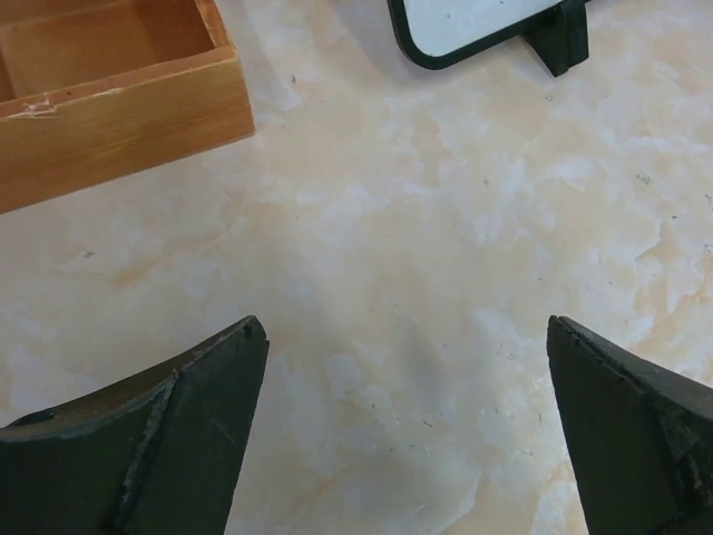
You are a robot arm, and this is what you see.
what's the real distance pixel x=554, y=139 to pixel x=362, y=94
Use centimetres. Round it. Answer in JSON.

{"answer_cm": 10}

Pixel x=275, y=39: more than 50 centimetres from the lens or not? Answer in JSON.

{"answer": false}

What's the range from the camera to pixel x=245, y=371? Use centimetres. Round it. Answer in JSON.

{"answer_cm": 13}

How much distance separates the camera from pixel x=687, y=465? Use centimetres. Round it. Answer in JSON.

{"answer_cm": 7}

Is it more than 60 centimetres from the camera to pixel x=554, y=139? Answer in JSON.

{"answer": false}

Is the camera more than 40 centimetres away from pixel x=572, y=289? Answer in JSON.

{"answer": false}

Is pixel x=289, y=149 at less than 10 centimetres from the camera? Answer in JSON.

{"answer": false}

